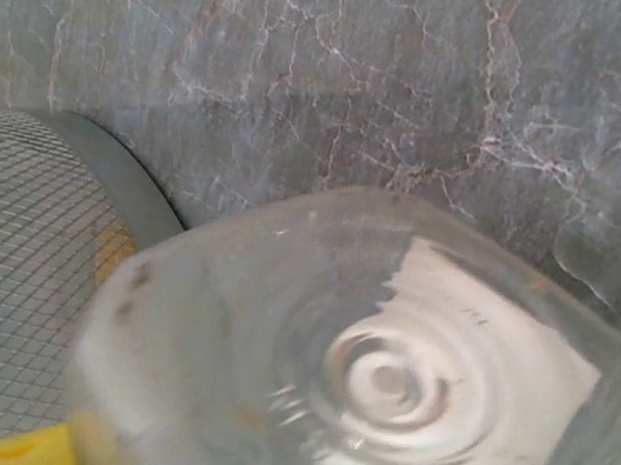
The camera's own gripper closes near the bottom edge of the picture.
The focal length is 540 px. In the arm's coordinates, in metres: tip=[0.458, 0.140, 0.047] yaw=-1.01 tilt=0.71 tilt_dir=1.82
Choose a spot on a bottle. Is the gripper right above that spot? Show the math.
Bottle: pixel (327, 388)
Going straight down, the gripper lands at: (376, 449)
Gap right in the image ≈ -0.005 m
Gap up in the image ≈ 0.013 m
Image right, in the arm's axes = (cos(yaw), sin(yaw)) = (cos(-1.01), sin(-1.01)) = (0.532, -0.847)
Image up, in the arm's axes = (-sin(yaw), cos(yaw)) = (0.847, 0.532)
Move = gap right × image right + gap up × image up = -0.005 × (0.532, -0.847) + 0.013 × (0.847, 0.532) = (0.008, 0.011) m
Goal = tip + move = (0.458, 0.140) + (0.008, 0.011) = (0.466, 0.151) m
Length of the move = √(0.008² + 0.011²) = 0.014 m
Lined up (within 0.02 m)? 0.014 < 0.02, so yes
